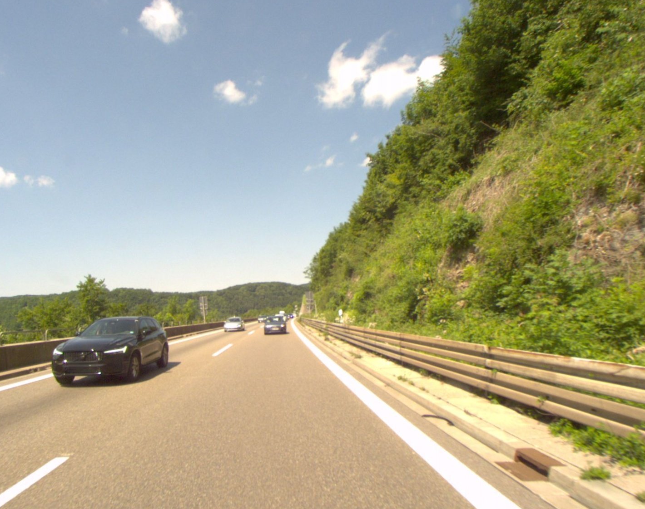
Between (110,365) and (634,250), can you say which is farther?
(110,365)

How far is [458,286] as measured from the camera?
14624 mm

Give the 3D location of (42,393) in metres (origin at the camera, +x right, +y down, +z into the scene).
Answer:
(-6.60, 3.21, 8.53)

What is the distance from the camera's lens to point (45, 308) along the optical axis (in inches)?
1168

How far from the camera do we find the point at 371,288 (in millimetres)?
22992

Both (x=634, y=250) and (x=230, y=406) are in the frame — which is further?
(x=634, y=250)

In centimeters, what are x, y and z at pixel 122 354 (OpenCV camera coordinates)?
(-474, 233, 892)

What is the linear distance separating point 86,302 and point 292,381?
26.4m

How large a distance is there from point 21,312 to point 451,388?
33206 millimetres

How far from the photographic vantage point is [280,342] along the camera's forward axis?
22.5 meters

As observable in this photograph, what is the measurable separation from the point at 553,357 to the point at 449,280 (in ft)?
30.9

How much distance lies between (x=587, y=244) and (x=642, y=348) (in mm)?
2597

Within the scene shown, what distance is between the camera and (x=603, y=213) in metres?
8.99

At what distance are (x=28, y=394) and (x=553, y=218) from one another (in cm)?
1219

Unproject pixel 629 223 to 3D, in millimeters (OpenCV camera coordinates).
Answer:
(5103, -425, 8005)

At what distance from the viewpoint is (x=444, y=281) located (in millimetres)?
14887

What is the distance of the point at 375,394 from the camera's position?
8117 millimetres

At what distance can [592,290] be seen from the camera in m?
8.09

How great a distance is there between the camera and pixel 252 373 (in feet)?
36.6

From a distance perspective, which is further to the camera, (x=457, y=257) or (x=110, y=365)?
(x=457, y=257)

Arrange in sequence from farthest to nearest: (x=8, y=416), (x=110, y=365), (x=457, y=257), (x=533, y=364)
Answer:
1. (x=457, y=257)
2. (x=110, y=365)
3. (x=8, y=416)
4. (x=533, y=364)

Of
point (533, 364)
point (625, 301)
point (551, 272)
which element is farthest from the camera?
point (551, 272)

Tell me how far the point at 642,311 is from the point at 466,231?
26.2 ft
